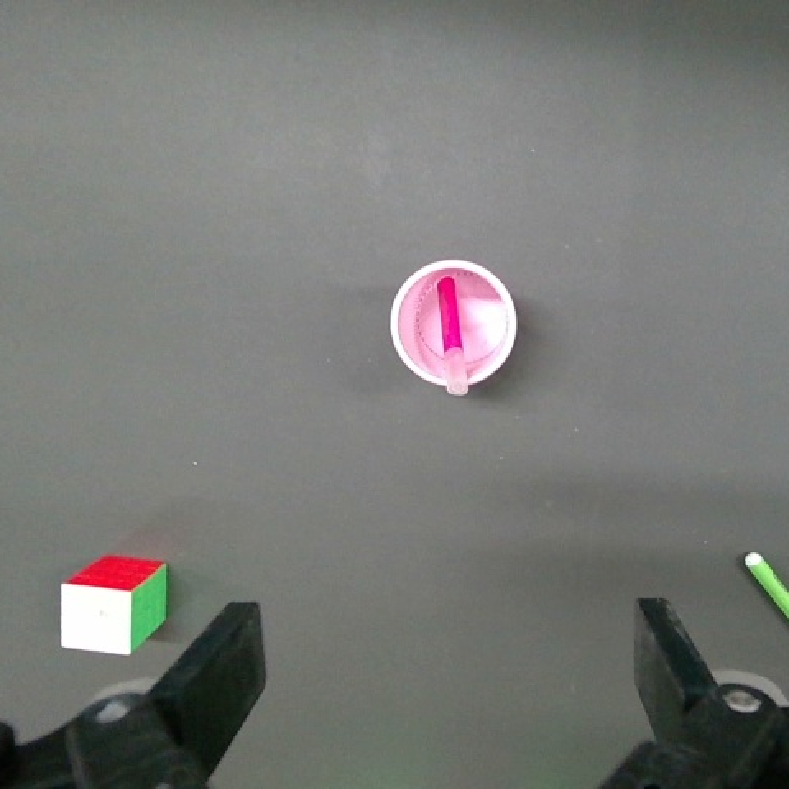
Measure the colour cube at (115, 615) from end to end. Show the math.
Real span ≈ 8.7 cm
Endpoints: (115, 556), (115, 653)
Span in the image = 653 − 556 = 97 px
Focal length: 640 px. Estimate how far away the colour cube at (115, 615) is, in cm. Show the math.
Depth = focal length × real span / span in the image = 640 × 8.7 / 97 = 57.4 cm
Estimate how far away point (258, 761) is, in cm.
61.9
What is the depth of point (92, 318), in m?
0.552
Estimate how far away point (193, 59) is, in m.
0.517
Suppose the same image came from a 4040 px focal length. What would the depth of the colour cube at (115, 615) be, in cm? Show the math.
Depth = focal length × real span / span in the image = 4040 × 8.7 / 97 = 362.4 cm
